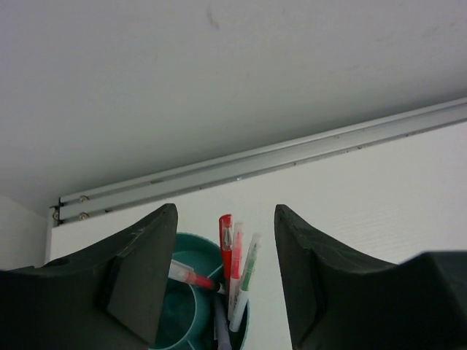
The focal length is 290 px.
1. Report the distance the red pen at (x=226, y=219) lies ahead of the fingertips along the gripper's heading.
0.057 m
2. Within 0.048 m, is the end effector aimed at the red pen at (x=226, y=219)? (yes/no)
no
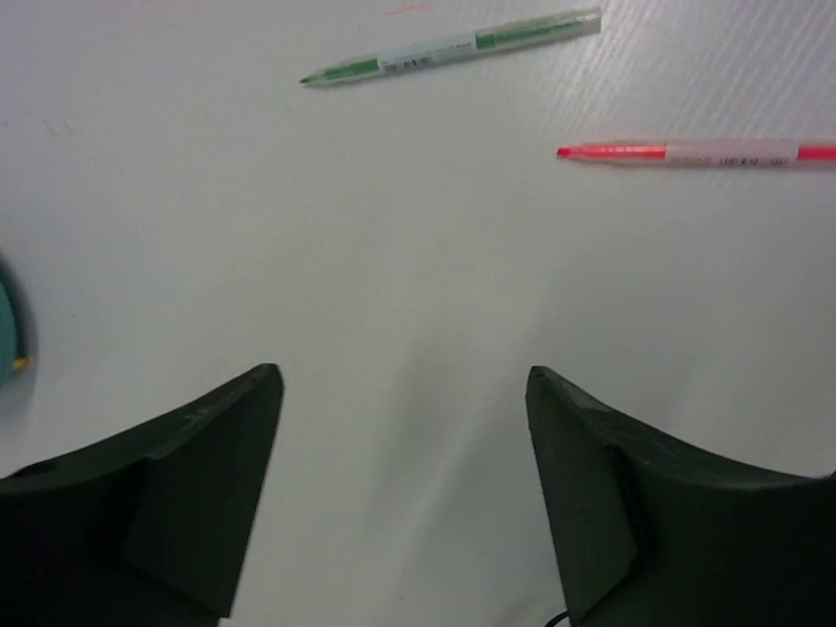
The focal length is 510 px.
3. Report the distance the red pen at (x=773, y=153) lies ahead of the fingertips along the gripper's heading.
0.101 m
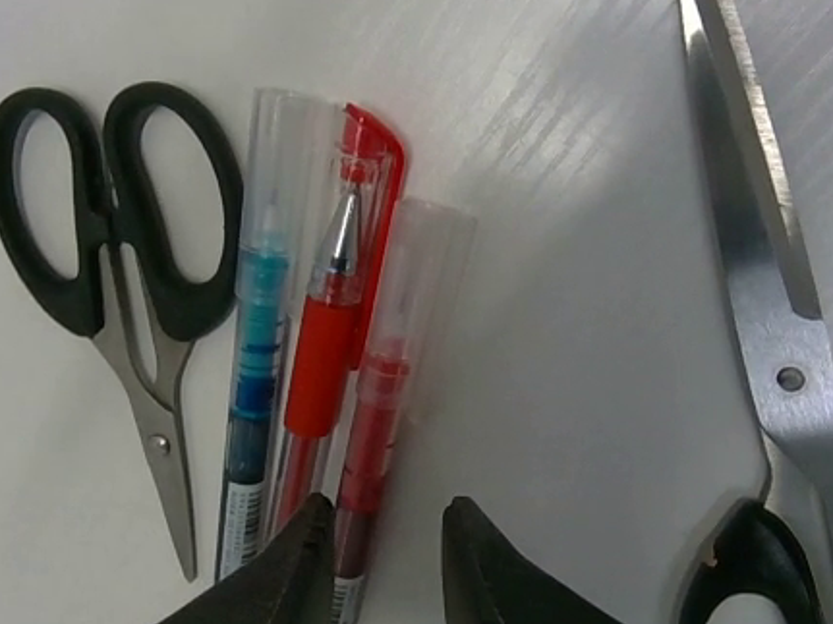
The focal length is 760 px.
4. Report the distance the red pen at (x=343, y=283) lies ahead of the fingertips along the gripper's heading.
0.031 m
